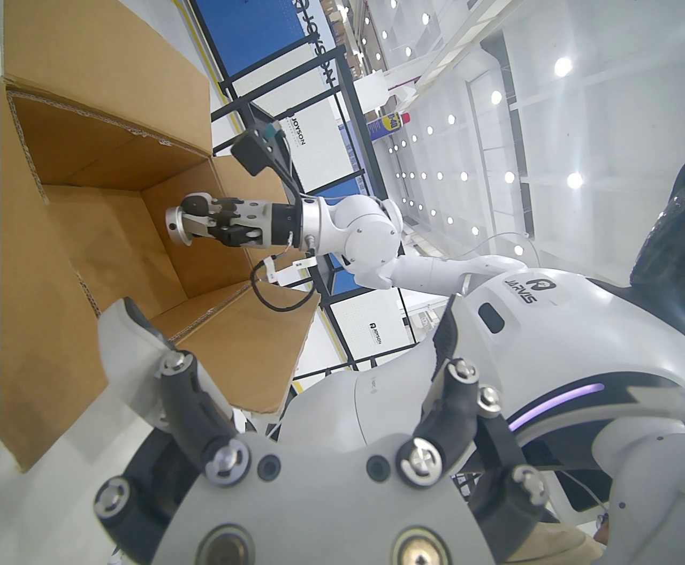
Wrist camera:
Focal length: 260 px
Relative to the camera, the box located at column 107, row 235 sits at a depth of 0.37 metres.
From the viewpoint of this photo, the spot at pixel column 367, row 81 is 4.37 metres away.
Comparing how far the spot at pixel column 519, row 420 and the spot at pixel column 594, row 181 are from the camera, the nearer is the spot at pixel column 519, row 420.
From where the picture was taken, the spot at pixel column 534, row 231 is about 4.64 metres away.
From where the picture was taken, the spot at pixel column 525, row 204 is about 4.59 metres away.
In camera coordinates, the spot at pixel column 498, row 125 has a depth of 4.29 metres.
